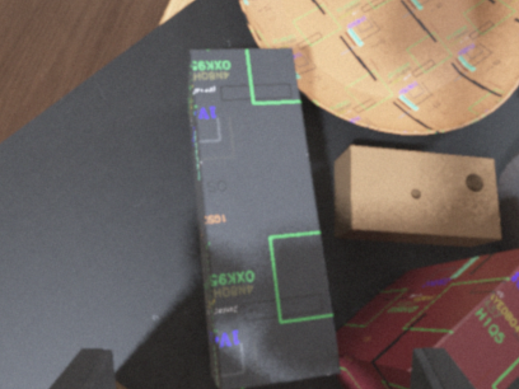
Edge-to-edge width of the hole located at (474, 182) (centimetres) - 1 centimetre
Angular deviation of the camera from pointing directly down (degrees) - 16 degrees
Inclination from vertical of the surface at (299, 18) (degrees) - 90 degrees
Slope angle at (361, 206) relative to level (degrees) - 0 degrees
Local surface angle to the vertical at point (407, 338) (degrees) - 0 degrees
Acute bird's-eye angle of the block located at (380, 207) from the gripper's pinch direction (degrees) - 2 degrees
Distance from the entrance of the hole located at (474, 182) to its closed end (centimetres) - 1 centimetre
